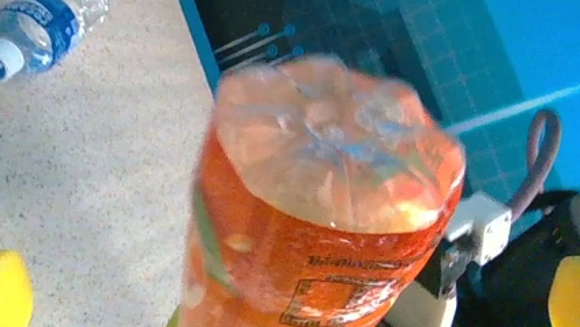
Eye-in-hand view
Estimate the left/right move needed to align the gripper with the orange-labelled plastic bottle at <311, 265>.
right 0.2 in
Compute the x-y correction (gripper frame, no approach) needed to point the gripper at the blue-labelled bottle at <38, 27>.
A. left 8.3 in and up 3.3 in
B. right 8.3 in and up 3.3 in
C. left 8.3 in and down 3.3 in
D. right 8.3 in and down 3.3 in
C
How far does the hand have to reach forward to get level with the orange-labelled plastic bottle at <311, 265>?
0.5 in
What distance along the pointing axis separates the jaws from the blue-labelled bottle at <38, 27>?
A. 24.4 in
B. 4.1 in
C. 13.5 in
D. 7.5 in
C
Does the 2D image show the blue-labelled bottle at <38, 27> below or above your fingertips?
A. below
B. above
B
